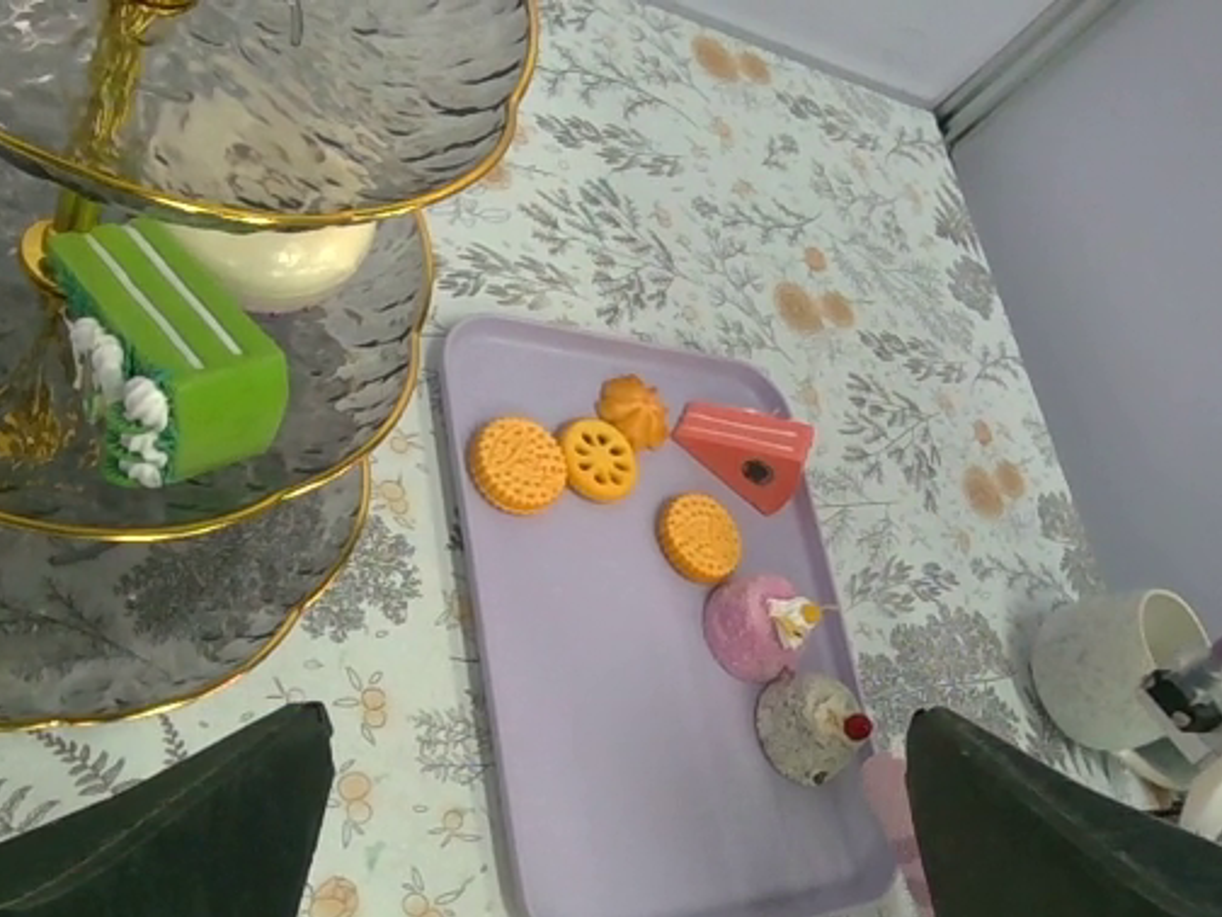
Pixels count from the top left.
Moving rightward in the image from the pink cupcake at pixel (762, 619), is the gripper heading toward or away from the green cake? -> Away from.
Would turning the camera right reduce the error in centring the green cake? -> No.
If you read the image row by row starting at the top edge, which of the green cake or the pink cupcake comes up first? -> The green cake.
Suppose a leash fixed at the camera lets a toy go as far as the green cake at most. Could the toy get to the pink cupcake? -> No.
In a camera frame with z pointing forward, is the z-offset from the pink cupcake to the green cake positive or negative? -> Negative.
Turn the image a quarter turn anticlockwise: which of the pink cupcake or the green cake is then nearer the left-hand edge? -> The green cake.
